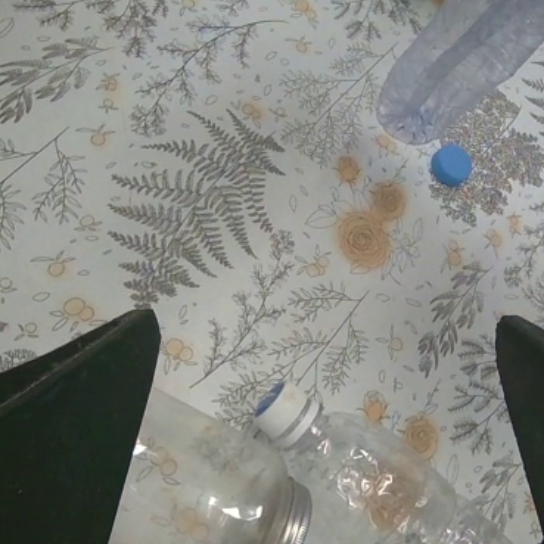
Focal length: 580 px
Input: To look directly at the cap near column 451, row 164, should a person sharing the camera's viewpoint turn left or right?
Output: right
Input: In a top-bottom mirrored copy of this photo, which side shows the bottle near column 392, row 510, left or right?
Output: right
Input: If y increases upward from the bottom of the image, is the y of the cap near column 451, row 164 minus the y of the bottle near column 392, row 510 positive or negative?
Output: positive
